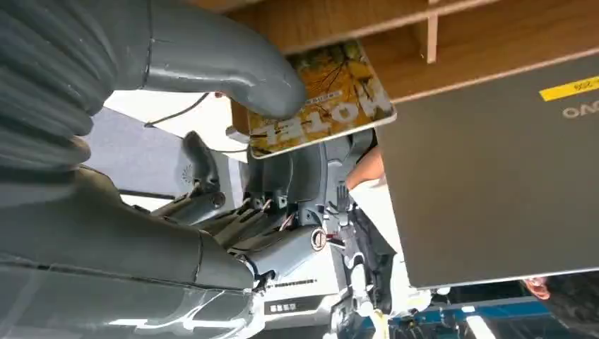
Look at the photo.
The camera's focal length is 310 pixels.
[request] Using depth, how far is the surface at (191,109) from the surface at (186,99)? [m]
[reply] 0.021
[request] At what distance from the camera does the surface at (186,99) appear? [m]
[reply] 0.347
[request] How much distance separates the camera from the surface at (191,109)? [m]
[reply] 0.367
